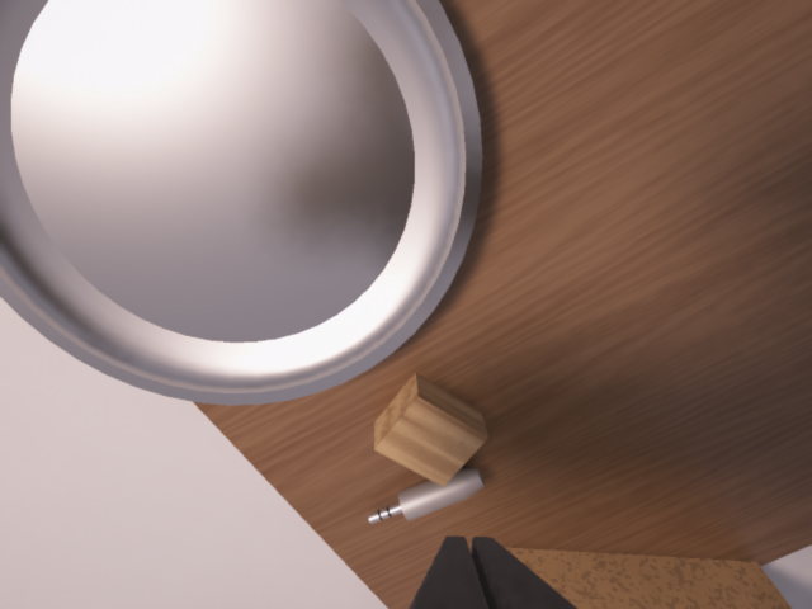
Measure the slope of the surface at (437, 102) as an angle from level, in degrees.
29

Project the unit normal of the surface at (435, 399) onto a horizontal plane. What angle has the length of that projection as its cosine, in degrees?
1

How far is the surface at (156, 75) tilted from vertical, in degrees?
90

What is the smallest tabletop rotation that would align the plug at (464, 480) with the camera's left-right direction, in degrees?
24

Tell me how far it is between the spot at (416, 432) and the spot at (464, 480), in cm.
3.1

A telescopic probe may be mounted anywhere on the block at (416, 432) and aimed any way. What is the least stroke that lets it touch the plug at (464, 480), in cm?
0.5

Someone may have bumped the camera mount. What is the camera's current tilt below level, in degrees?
66

